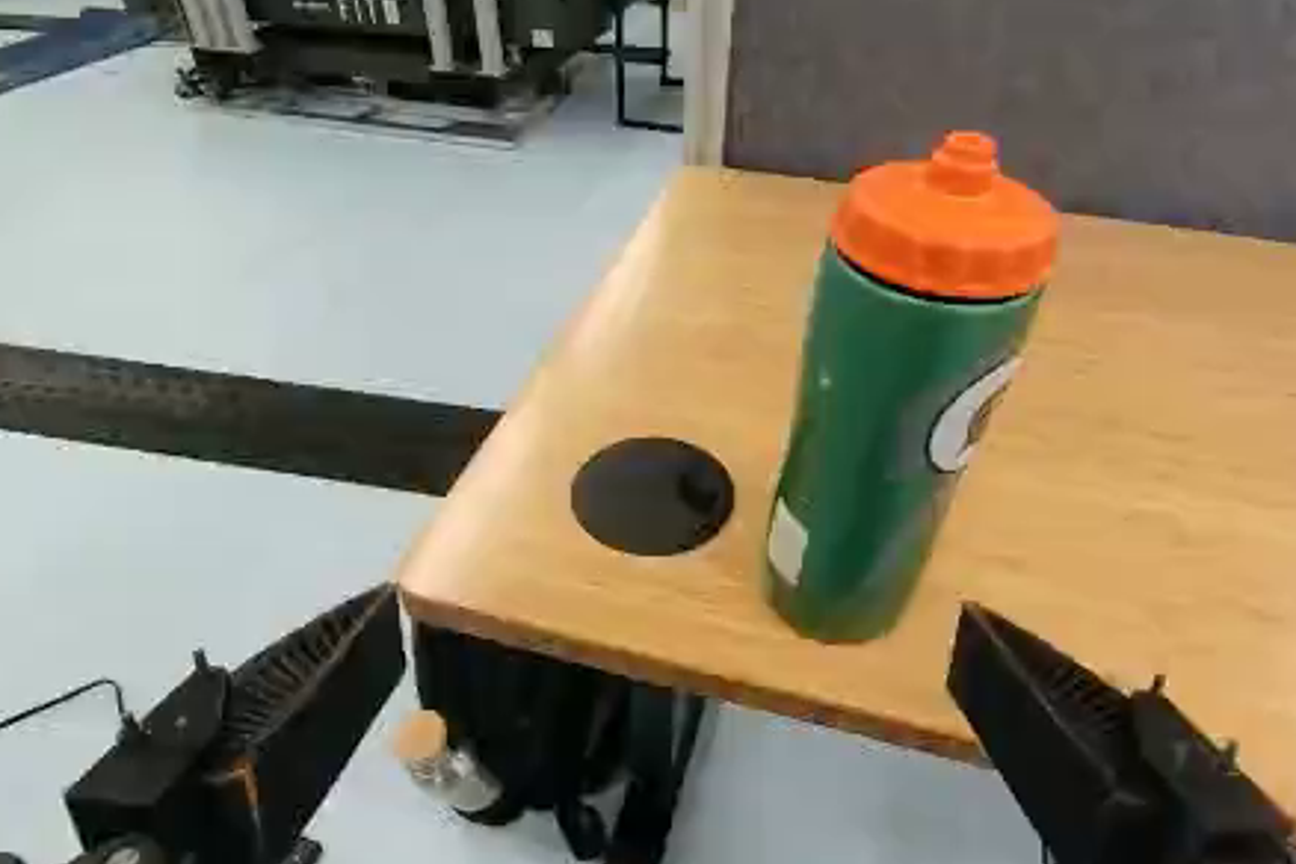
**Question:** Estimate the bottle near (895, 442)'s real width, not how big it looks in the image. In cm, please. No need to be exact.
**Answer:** 6

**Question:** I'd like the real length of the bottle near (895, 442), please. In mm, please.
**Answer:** 203

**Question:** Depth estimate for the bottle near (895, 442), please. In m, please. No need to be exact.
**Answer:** 0.23

